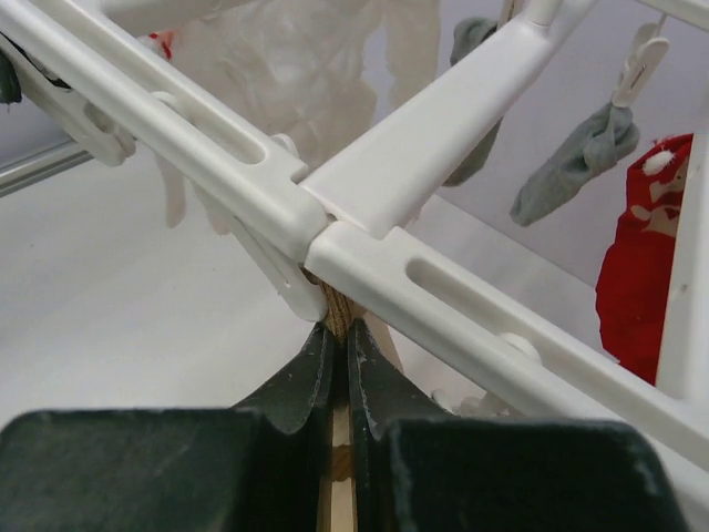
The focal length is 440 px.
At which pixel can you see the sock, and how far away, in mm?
[341, 306], 125 mm

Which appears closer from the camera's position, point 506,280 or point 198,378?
point 198,378

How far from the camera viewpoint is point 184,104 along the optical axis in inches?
4.24

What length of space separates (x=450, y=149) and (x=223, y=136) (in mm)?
66

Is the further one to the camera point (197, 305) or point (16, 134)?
point (16, 134)

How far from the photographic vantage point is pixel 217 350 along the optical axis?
1.763 feet

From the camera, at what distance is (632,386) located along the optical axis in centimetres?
10.1

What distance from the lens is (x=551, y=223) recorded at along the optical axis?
2.084 ft

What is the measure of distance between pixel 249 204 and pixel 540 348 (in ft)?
0.25

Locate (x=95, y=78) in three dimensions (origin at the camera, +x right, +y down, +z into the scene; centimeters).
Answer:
(-6.1, -4.5, 10.1)

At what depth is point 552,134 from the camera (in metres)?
0.56

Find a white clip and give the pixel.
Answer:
(283, 283)

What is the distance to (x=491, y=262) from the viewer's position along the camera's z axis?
65.6 cm

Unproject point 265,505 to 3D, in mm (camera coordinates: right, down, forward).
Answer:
(-8, 22, 40)

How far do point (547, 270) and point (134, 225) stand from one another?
2.084ft

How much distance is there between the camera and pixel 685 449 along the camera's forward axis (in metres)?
0.10

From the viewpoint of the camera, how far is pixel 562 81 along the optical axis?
20.38 inches

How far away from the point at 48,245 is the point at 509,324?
72.0 cm
